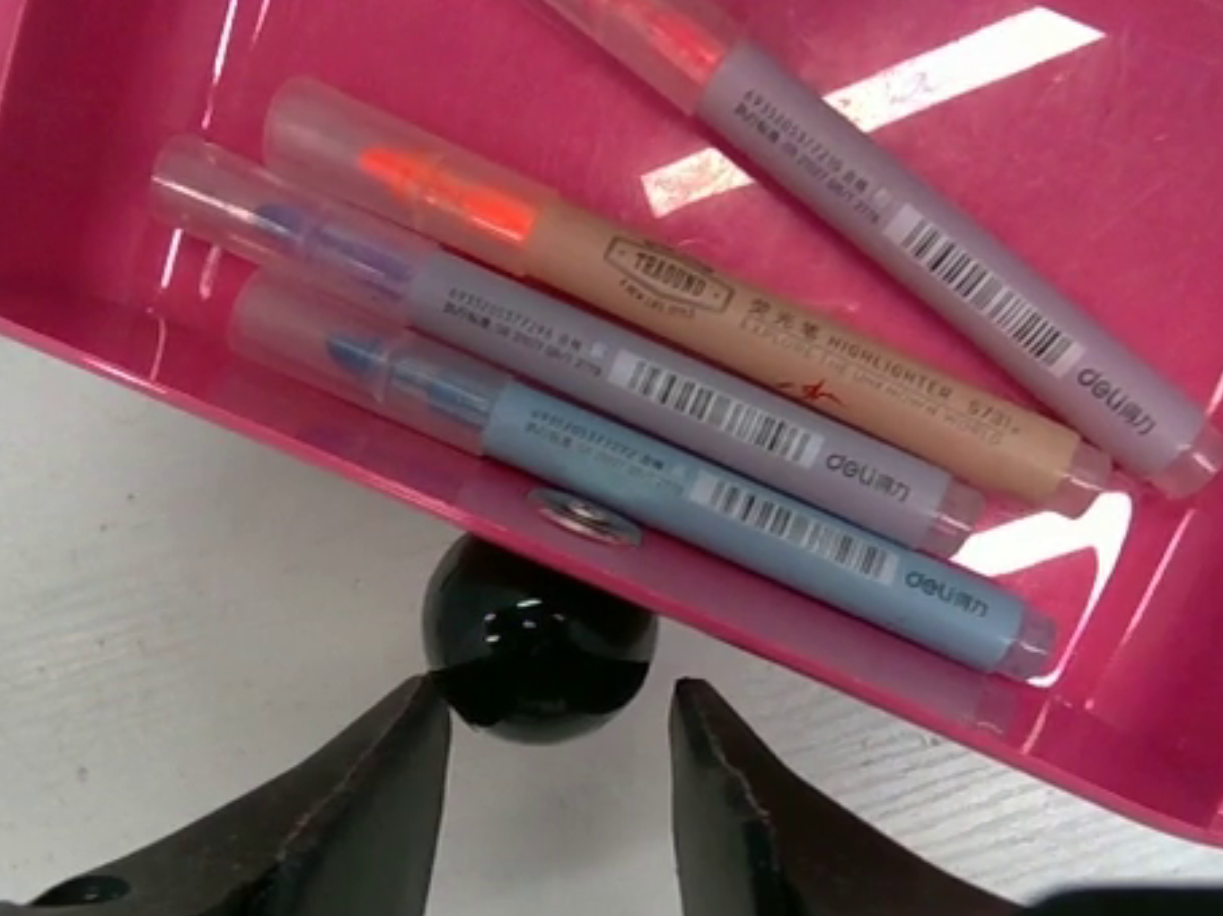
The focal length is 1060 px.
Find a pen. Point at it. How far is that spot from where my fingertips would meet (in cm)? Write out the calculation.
Where the fingertips would meet: pixel (559, 707), depth ≈ 14.9 cm
Pen: pixel (408, 378), depth ≈ 13.7 cm
Forward = object depth - fingertip depth = 13.7 - 14.9 = -1.2 cm
Right of the fingertips ≈ -1.9 cm
Down from the fingertips ≈ -4.4 cm
Straight-line distance = √(forward² + right² + down²) = √((-1.2)² + (-1.9)² + (-4.4)²) = 4.9 cm
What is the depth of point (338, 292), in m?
0.140
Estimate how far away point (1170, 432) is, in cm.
12.7
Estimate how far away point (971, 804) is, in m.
0.208
